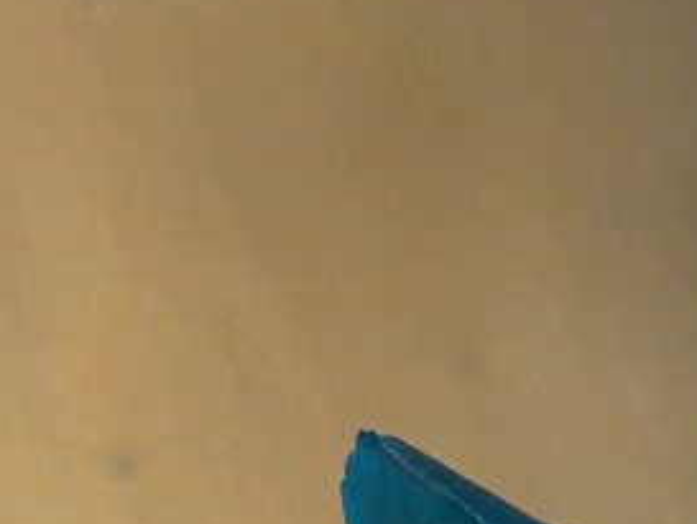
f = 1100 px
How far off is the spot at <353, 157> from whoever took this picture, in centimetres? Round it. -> Seen from the camera, the spot at <353, 157> lies at a depth of 20 cm.
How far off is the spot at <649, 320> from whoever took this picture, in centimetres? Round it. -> Seen from the camera, the spot at <649, 320> lies at a depth of 20 cm.
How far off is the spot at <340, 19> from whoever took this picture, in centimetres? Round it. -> Seen from the camera, the spot at <340, 19> lies at a depth of 20 cm.
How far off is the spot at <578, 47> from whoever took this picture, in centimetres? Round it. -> Seen from the camera, the spot at <578, 47> lies at a depth of 19 cm.
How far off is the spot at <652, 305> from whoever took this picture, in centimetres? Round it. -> Seen from the camera, the spot at <652, 305> lies at a depth of 20 cm.
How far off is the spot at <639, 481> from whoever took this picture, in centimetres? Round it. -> Seen from the camera, the spot at <639, 481> lies at a depth of 20 cm.
